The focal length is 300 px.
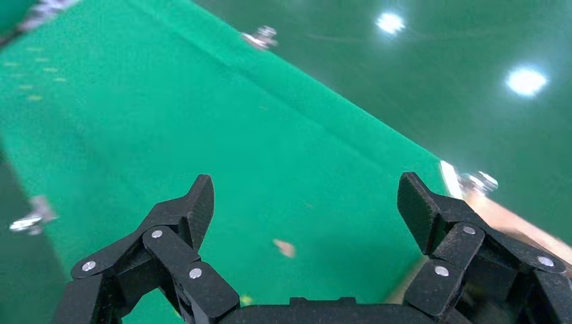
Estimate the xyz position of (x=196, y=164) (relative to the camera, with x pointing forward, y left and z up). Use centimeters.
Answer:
(55.2, 17.1, 0.2)

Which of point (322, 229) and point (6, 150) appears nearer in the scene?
point (322, 229)

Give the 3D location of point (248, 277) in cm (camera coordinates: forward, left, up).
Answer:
(45.7, 6.1, -17.5)

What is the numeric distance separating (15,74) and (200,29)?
0.512 m

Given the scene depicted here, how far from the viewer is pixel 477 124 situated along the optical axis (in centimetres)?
46.6

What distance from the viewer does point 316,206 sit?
0.474 m

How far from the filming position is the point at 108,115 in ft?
2.102

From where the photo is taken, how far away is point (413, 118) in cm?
49.4

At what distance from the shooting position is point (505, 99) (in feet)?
1.547

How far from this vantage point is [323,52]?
0.586 m

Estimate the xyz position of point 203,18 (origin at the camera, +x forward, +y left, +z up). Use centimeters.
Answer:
(70.2, 20.3, 35.2)

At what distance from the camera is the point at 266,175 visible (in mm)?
514

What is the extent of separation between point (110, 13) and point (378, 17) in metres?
0.702

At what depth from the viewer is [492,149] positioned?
44.6 centimetres

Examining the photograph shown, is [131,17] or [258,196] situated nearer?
[258,196]

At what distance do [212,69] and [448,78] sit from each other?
0.464m

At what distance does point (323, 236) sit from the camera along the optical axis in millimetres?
454

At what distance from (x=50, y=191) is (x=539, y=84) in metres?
0.909

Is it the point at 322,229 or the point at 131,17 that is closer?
the point at 322,229

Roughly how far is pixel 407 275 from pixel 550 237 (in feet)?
0.631

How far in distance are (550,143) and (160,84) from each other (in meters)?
0.720
